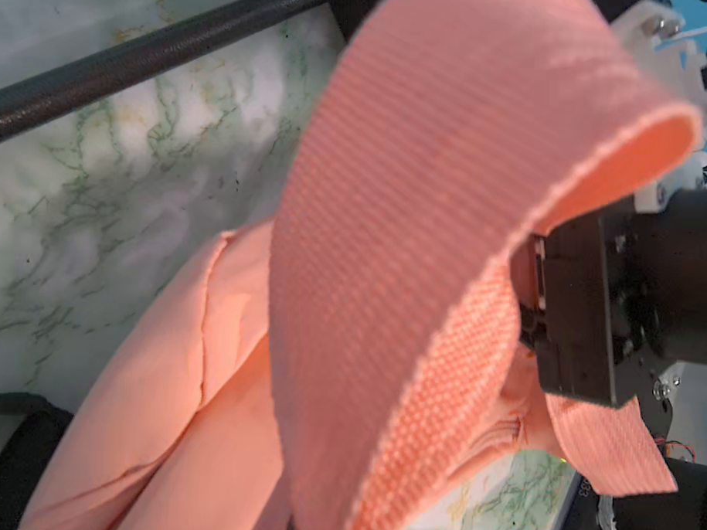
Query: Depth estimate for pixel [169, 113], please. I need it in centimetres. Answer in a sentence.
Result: It's 19.5 centimetres away.
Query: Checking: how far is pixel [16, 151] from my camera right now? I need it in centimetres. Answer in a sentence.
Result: Its depth is about 16.0 centimetres.
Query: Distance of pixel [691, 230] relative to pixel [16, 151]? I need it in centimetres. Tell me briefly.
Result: Around 21.3 centimetres.
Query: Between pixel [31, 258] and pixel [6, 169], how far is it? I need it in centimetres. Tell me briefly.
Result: Somewhere around 2.8 centimetres.
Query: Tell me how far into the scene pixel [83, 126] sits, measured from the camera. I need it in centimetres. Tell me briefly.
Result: Looks like 17.3 centimetres.
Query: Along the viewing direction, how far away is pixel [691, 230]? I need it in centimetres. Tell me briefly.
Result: Maybe 16.6 centimetres.
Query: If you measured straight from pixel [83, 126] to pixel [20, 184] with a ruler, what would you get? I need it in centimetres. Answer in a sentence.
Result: I get 2.9 centimetres.
